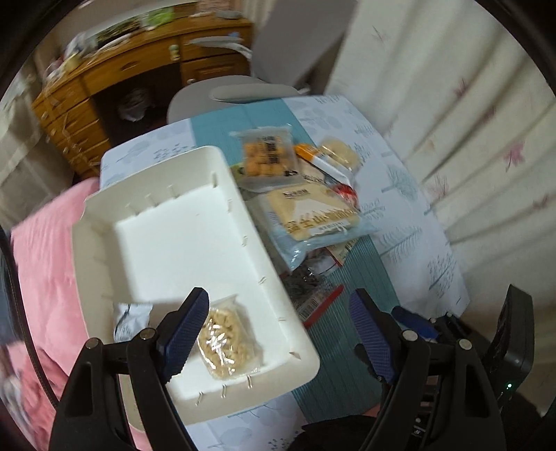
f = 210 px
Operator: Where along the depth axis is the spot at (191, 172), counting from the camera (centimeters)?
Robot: It's 29 cm away.
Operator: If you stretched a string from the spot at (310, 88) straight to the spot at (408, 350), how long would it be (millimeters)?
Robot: Just about 785 mm.
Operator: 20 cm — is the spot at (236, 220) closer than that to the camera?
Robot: No
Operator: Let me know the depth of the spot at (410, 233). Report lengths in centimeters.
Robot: Roughly 38 cm.
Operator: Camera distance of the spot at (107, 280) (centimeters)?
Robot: Depth: 25 cm.
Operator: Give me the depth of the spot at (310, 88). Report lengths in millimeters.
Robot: Somewhere near 614 mm.
